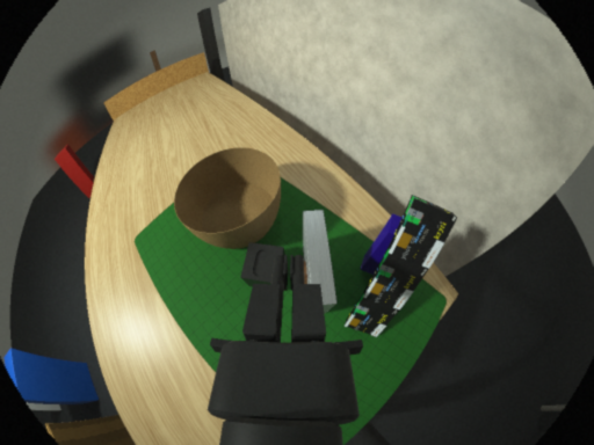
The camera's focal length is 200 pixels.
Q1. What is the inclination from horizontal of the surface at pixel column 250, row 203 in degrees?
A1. about 0°

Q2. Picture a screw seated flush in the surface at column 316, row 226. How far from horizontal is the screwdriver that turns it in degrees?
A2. about 90°

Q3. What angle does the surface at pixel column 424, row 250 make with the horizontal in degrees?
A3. about 57°

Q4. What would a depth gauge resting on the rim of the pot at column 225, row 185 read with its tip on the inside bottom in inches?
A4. about 4.2 inches

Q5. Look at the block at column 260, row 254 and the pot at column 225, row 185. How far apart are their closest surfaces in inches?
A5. about 0.4 inches

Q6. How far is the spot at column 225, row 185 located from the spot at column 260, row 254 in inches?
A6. about 9.8 inches

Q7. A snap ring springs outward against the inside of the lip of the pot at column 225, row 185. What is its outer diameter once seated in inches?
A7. about 8.7 inches

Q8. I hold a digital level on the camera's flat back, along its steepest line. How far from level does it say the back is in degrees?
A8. about 31°

